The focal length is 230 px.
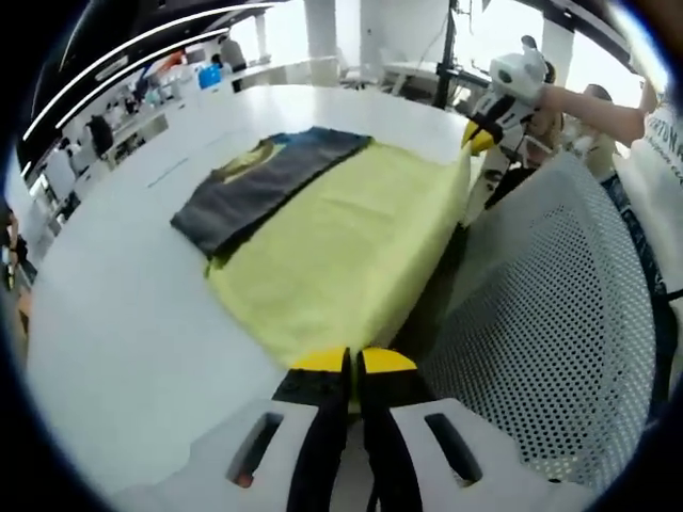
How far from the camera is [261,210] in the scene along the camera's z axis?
27.1 centimetres

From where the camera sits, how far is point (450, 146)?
1.290ft

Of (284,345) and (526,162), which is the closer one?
(284,345)

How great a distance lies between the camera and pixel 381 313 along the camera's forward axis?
13.1cm

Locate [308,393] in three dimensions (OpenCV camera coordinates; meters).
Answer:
(-0.016, 0.052, 0.071)

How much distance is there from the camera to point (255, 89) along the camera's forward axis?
86.1cm

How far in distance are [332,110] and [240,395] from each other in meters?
0.62

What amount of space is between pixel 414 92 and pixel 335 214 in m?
2.62

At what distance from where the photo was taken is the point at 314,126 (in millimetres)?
424

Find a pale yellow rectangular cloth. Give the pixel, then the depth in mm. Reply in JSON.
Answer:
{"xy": [342, 256], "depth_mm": 231}

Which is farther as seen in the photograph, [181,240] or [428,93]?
[428,93]

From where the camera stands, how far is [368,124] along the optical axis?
45.1 cm

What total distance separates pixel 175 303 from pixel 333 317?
18.1 cm

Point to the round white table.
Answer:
(129, 320)

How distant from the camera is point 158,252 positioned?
9.31 inches

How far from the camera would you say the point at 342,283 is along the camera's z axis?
21.3cm

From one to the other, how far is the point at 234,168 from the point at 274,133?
0.15 metres

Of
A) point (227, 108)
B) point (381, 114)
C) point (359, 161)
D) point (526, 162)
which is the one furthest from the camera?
point (526, 162)

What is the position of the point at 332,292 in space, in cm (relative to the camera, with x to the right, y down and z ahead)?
(-1.7, 3.8, 20.6)
